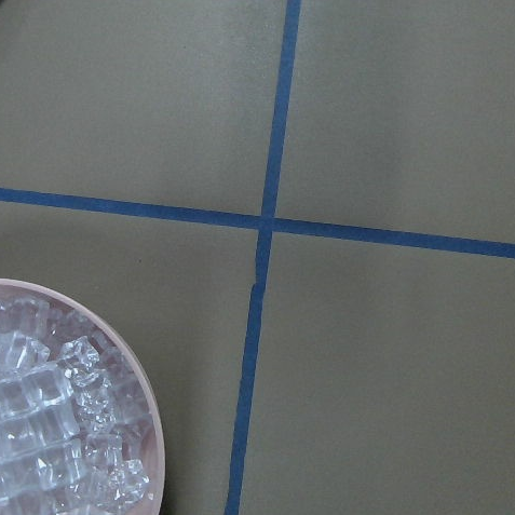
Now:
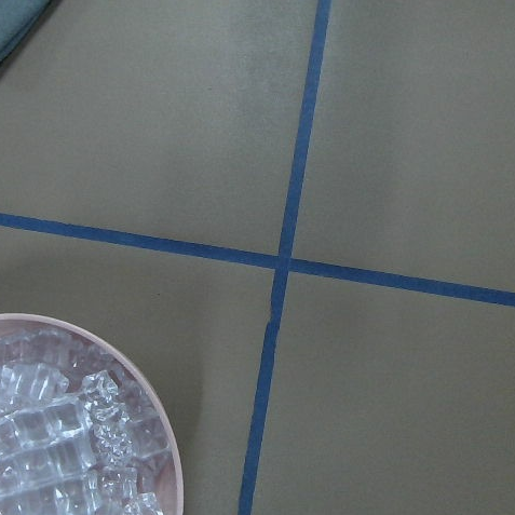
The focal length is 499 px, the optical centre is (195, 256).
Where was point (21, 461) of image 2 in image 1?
[2, 432]
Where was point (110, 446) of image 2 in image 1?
[92, 413]
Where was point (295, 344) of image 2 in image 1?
[281, 306]
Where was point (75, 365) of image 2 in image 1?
[53, 333]
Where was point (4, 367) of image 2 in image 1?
out of view
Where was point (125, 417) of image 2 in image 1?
[107, 383]
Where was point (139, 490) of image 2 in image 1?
[125, 458]
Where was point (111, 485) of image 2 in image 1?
[95, 452]
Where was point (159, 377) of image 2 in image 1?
[144, 345]
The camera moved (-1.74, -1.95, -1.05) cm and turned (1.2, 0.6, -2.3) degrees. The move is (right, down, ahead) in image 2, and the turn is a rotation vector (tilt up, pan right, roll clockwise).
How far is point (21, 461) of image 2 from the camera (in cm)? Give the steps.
Match in image 1: (2, 432)
Lens distortion: small
Corrected for the turn = (2, 432) rotated by (-1.2, -0.6, 2.3) degrees = (-13, 436)
Shift in x = -13 − 21 = -34 px
Pixels from centre = -13 − 195 = -208 px
Depth = (focal length × move right − pixels from centre × move ahead) ÷ shift = (499 × (-1.74) − (-208) × (-1.05)) ÷ (-34) = (-868.26 − 218.4) ÷ (-34) = -1086.66 ÷ (-34) = 32.0 cm
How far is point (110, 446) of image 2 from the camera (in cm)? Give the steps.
Match in image 1: (92, 413)
Lens distortion: small
Corrected for the turn = (92, 413) rotated by (-1.2, -0.6, 2.3) degrees = (79, 421)
Shift in x = 79 − 110 = -31 px
Pixels from centre = 79 − 195 = -116 px
Depth = (focal length × move right − pixels from centre × move ahead) ÷ shift = (499 × (-1.74) − (-116) × (-1.05)) ÷ (-31) = (-868.26 − 121.8) ÷ (-31) = -990.06 ÷ (-31) = 31.9 cm
